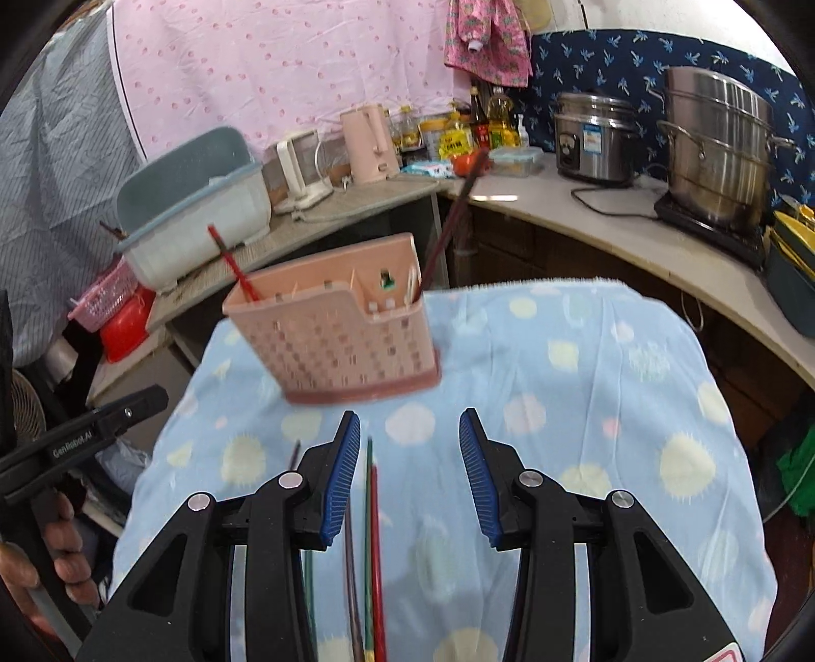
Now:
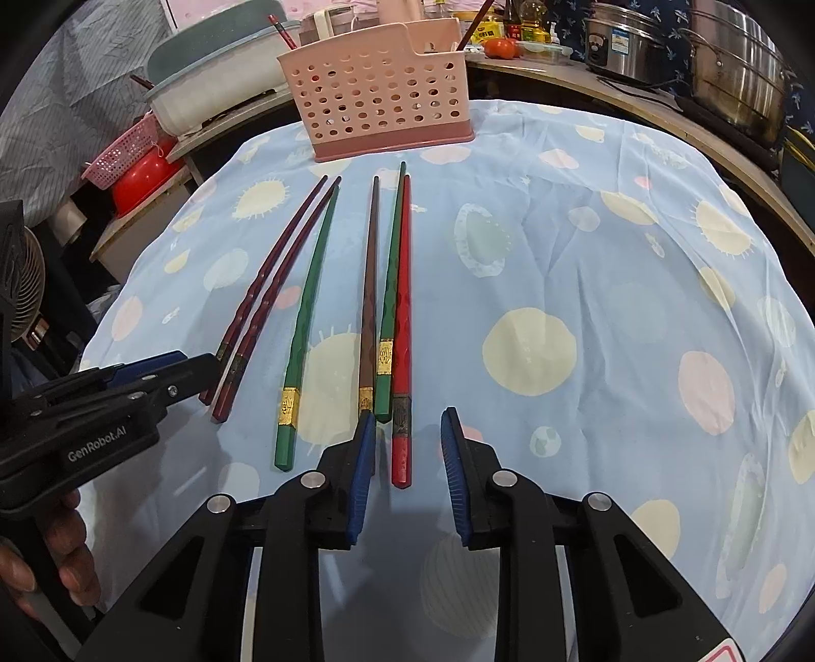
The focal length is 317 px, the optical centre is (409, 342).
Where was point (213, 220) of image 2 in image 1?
[205, 471]
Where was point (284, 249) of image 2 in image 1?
hidden
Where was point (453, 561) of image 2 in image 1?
out of view
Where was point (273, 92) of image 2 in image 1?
[243, 246]
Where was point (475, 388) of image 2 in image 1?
out of view
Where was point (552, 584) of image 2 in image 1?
on the gripper
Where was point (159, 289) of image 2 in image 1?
hidden
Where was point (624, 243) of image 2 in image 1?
hidden
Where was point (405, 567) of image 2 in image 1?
out of view
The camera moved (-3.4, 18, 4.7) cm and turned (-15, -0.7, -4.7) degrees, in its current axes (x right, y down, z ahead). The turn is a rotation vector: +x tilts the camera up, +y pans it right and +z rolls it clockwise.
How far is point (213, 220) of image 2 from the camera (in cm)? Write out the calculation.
Match in image 1: (205, 471)
Lens distortion: too large to triangulate
Depth: about 27.2 cm
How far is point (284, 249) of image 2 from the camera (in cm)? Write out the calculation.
Match in image 1: hidden, so can't triangulate
Depth: about 22.3 cm
